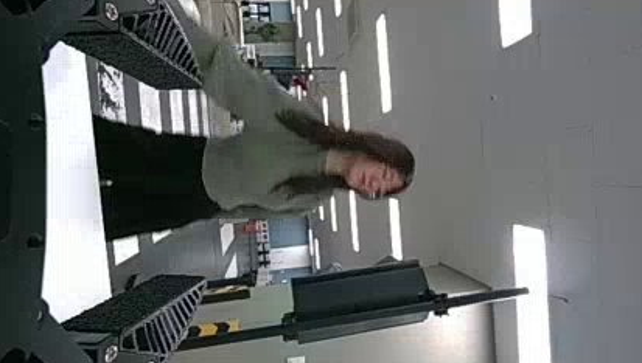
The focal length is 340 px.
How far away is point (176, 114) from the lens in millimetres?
4178

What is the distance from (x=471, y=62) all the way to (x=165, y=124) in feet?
10.188

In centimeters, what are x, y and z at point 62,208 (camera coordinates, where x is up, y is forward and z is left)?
(-4.8, 60.4, 45.7)

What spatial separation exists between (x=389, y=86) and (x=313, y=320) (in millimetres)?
3466

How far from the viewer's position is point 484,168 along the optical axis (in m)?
2.532

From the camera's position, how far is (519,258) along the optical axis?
2209 millimetres

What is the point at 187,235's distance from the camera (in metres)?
4.296

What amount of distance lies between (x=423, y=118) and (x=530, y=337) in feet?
7.042

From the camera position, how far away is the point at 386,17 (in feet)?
14.040

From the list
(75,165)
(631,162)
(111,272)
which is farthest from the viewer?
(111,272)

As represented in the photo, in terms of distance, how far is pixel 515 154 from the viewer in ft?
7.130

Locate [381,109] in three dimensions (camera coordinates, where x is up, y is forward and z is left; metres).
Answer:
(1.015, 4.712, -0.851)

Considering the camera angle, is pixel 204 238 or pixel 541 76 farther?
pixel 204 238

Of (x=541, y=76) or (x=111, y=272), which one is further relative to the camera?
(x=111, y=272)

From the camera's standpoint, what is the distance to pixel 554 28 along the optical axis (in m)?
1.789

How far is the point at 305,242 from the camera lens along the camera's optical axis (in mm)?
10704

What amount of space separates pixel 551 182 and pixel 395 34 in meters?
2.835

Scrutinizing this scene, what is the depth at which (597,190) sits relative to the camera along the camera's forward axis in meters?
1.616

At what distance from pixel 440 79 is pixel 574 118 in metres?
1.504

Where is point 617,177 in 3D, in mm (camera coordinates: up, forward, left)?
(18, 1511, -1368)

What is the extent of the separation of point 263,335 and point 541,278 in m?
1.694

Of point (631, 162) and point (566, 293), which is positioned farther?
point (566, 293)

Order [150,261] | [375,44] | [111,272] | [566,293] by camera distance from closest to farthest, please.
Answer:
[566,293] < [111,272] < [150,261] < [375,44]
